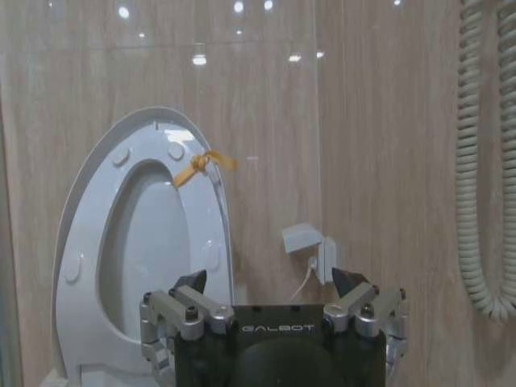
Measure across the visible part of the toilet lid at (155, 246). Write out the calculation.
True size ≈ 38.9 cm
Edge pixels: (56, 246), (229, 246)
Size in the image = 229 - 56 = 173 px
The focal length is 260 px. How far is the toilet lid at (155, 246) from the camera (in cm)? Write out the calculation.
Distance = focal length * true size / size in the image = 260 * 38.9 / 173 = 58.5 cm
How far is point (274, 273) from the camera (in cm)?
92.1
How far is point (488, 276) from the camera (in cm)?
28.4
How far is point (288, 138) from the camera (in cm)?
92.1
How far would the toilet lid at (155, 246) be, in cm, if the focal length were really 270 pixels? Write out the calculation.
Distance = focal length * true size / size in the image = 270 * 38.9 / 173 = 60.7 cm
